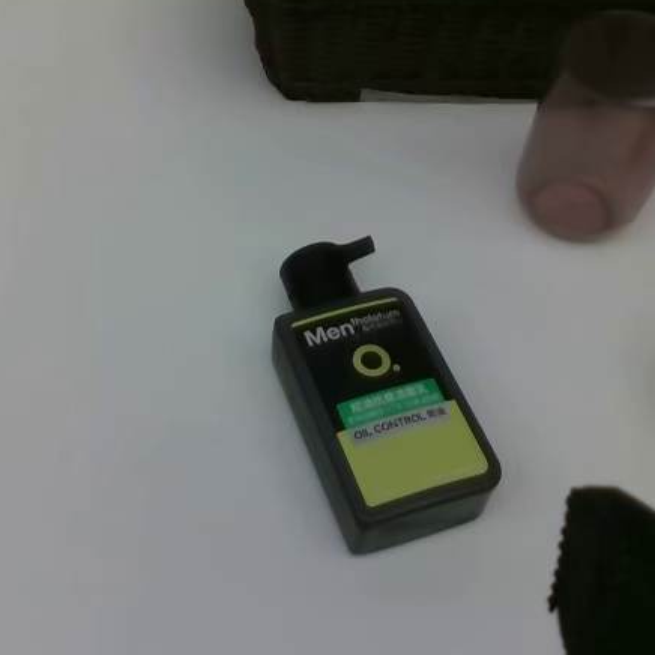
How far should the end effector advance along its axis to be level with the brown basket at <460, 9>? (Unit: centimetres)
39.3cm
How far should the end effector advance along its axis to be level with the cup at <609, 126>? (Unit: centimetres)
30.0cm
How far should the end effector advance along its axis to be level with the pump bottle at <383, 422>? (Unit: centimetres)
22.2cm
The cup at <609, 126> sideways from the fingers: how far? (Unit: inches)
right by 6.3in
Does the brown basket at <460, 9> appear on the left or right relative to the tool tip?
right
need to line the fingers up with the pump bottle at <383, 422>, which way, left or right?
right
